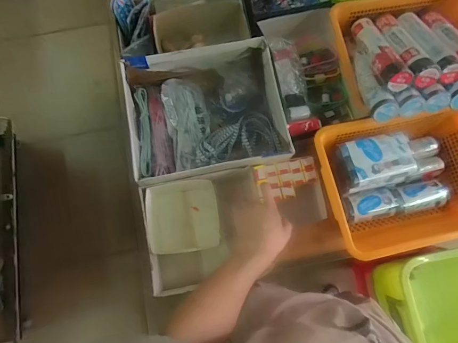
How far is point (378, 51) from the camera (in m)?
0.695
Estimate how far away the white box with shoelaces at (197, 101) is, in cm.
76.6
